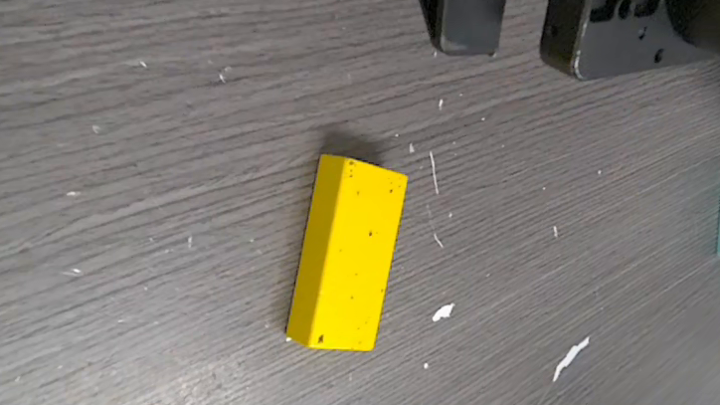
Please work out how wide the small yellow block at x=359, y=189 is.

3.2 cm

